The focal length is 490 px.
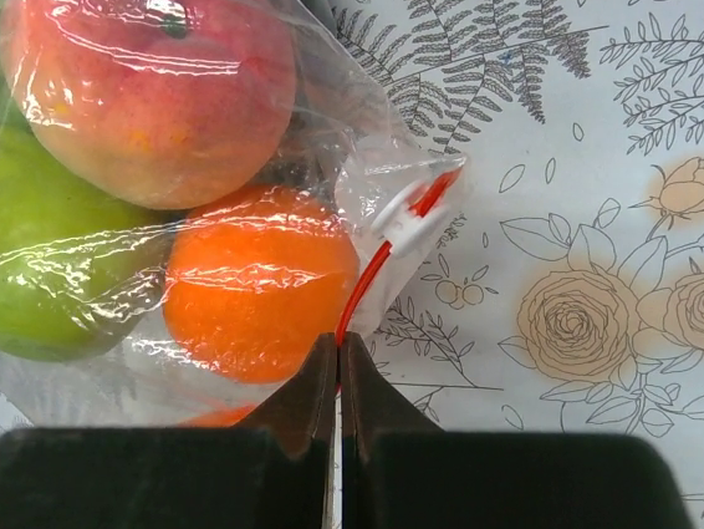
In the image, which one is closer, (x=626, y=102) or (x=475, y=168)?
(x=626, y=102)

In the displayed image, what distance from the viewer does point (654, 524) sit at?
0.097ft

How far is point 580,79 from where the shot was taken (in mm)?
168

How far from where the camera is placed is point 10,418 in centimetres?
36.7

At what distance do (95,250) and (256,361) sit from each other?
6.2cm

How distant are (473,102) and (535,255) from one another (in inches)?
2.43

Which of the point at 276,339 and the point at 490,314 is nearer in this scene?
the point at 276,339

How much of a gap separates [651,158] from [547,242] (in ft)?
0.14

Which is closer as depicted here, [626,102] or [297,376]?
[297,376]

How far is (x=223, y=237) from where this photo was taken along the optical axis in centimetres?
14.9

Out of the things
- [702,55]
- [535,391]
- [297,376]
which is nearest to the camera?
[297,376]

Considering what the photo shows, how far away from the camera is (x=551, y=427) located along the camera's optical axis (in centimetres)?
18.0

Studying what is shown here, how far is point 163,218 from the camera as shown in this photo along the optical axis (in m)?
0.16

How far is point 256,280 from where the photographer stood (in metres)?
0.14

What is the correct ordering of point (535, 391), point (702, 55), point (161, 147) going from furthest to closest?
point (535, 391), point (702, 55), point (161, 147)

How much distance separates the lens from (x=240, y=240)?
0.485ft

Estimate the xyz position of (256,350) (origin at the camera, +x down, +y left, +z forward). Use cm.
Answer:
(2.6, 2.9, 14.7)

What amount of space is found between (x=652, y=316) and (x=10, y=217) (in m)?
0.21

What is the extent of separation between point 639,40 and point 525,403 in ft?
0.43

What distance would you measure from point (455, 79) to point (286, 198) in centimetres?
8.5

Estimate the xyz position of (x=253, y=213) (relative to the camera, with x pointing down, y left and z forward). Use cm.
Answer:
(-1.6, 3.1, 15.2)

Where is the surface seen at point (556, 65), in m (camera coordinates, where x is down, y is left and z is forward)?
(-0.069, -0.071, 0.171)

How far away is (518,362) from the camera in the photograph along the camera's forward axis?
18.4 cm
